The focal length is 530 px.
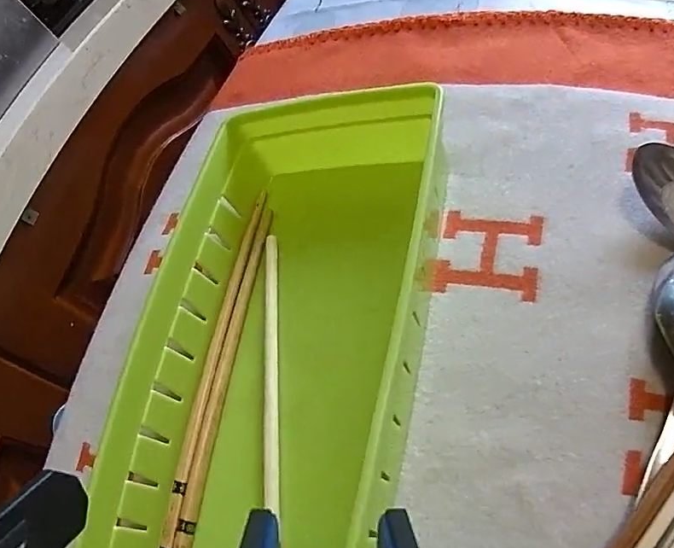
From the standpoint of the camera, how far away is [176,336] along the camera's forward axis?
229mm

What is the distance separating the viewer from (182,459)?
0.215 metres

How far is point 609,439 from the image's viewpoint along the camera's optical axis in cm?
16.5

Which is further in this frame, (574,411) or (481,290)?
(481,290)

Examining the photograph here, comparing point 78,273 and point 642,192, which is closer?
point 642,192

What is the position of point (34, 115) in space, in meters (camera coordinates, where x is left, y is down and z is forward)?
(0.198, -0.117, 0.299)

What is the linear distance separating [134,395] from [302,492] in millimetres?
82

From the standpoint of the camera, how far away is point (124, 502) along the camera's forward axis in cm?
19.0

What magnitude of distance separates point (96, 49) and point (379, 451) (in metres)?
0.350

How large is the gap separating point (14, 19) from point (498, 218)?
0.382 meters

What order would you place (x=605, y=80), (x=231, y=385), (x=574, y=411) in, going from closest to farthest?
1. (x=574, y=411)
2. (x=231, y=385)
3. (x=605, y=80)

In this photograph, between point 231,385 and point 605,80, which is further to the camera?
point 605,80

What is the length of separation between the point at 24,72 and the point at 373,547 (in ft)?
1.342

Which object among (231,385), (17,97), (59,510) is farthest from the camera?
(17,97)

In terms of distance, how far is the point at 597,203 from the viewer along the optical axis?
21.9 cm

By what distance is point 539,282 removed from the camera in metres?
0.208

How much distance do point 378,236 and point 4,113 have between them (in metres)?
0.305

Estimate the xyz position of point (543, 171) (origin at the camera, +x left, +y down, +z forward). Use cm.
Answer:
(-9.9, -5.3, 23.8)

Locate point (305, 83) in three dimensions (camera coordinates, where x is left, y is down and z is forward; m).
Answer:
(0.021, -0.134, 0.347)

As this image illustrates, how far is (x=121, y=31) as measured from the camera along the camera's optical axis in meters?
0.355

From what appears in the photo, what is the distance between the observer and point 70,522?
11.0 centimetres

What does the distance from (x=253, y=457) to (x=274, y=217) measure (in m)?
0.130

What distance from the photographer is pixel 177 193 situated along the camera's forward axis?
33.3 centimetres
